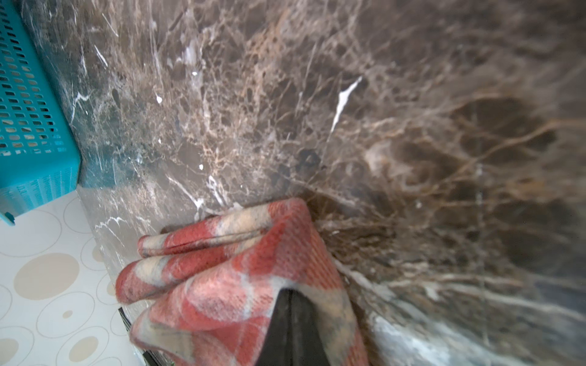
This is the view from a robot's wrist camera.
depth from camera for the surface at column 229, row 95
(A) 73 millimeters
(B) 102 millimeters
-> B
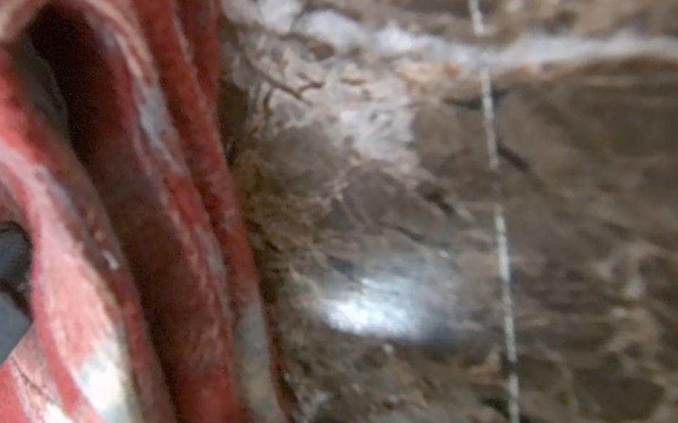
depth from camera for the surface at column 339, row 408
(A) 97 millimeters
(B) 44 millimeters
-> A
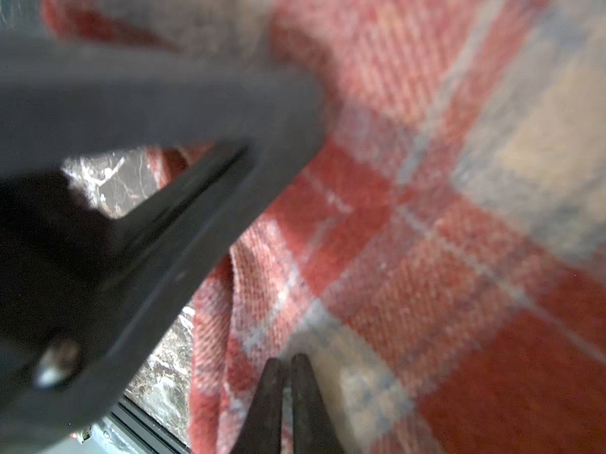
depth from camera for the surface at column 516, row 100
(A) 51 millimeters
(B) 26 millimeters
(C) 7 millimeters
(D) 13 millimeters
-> A
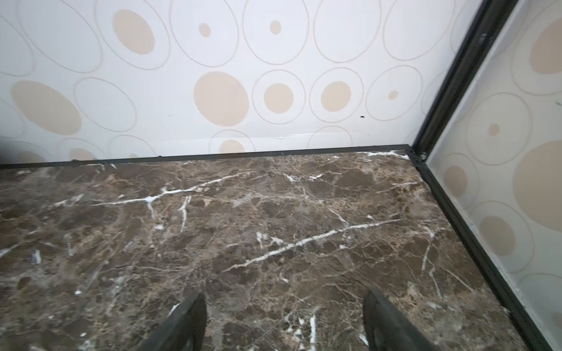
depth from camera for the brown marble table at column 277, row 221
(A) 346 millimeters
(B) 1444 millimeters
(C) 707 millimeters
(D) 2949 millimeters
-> A
